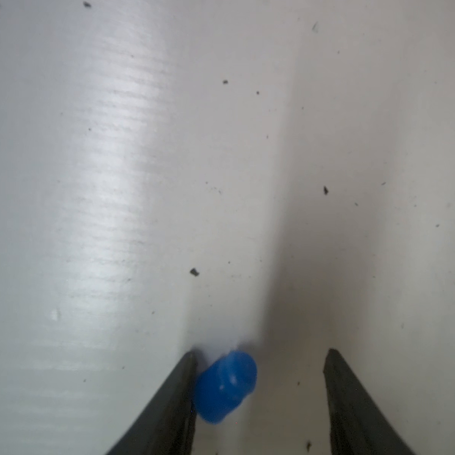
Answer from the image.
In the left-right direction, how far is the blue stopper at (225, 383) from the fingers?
1.1 cm left.

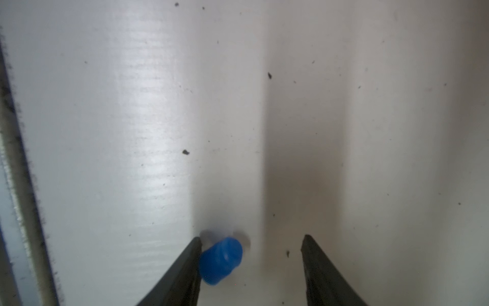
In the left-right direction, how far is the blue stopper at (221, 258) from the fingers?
1.4 cm left.

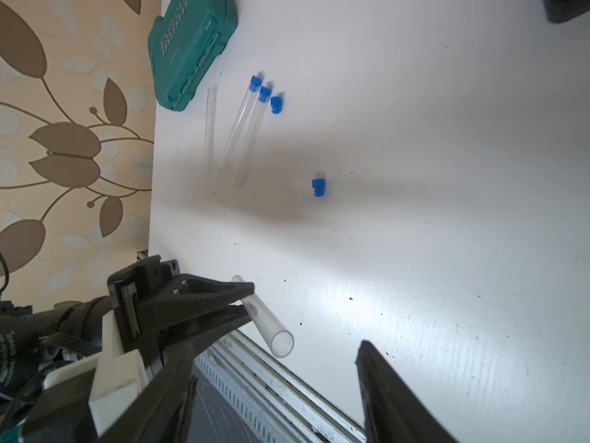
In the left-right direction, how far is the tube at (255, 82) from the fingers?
2.6 cm left.

